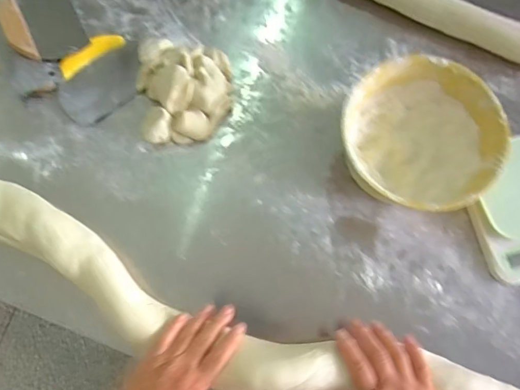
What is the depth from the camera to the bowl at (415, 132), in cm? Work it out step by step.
Edge pixels: (340, 132), (510, 132)
True size parallel to the image plane ≈ 23.4 cm
Size in the image = 510 - 340 = 170 px
Focal length ≈ 410 px
Distance from the camera = focal length * true size / size in the image = 410 * 23.4 / 170 = 56.4 cm
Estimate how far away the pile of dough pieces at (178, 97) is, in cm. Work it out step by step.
Edge pixels: (166, 39), (166, 143)
True size parallel to the image plane ≈ 15.4 cm
Size in the image = 143 - 39 = 104 px
Distance from the camera = focal length * true size / size in the image = 410 * 15.4 / 104 = 60.7 cm
